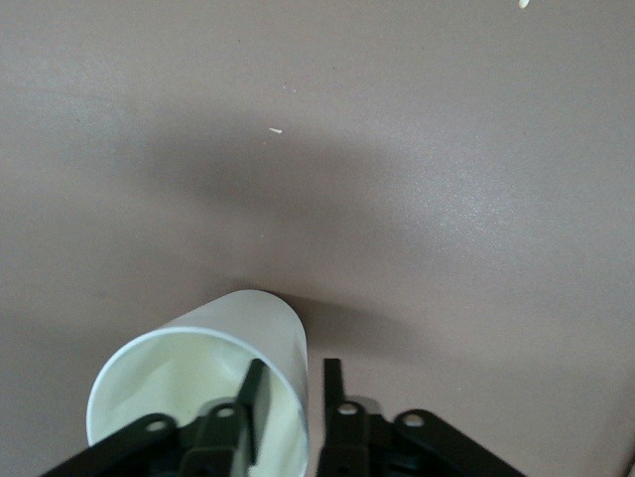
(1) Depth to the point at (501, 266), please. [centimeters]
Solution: 18.8 cm
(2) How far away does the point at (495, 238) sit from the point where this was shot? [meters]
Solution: 0.186 m
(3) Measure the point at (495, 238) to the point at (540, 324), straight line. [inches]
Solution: 1.9 in
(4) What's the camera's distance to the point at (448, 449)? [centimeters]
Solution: 9.6 cm
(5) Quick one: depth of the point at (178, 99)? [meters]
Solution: 0.189 m
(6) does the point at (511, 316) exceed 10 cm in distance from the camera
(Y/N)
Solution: Y
